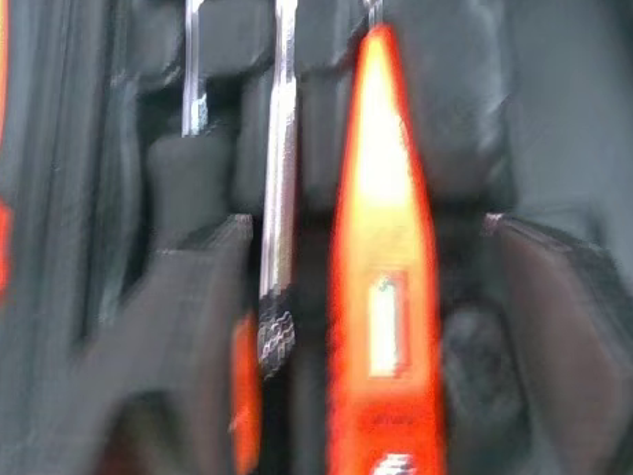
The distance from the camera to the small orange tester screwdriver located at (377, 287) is 9.6cm.
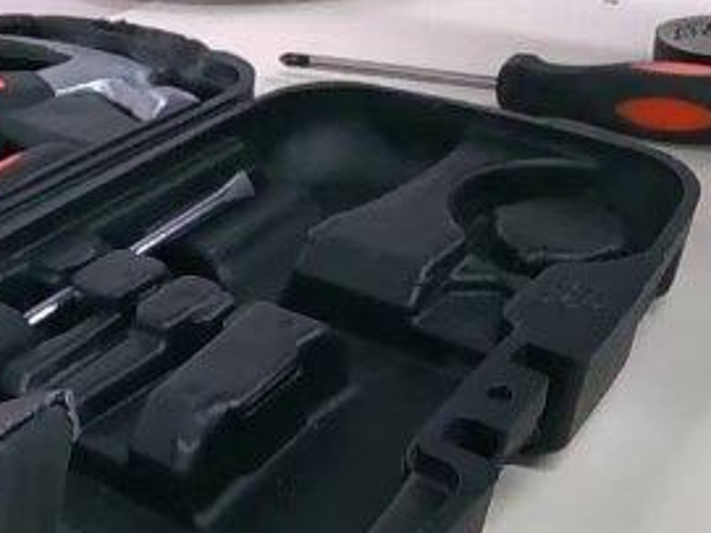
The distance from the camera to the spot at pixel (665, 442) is 21.9cm.
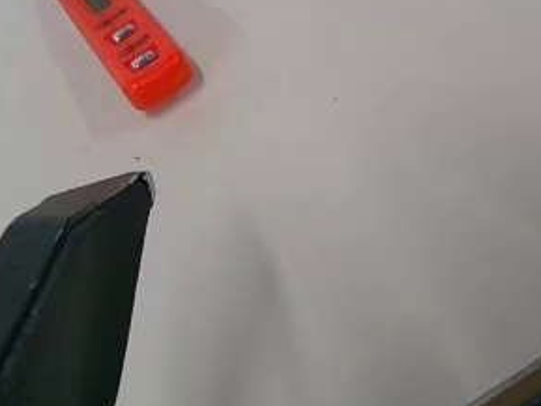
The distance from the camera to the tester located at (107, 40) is 18.4cm.
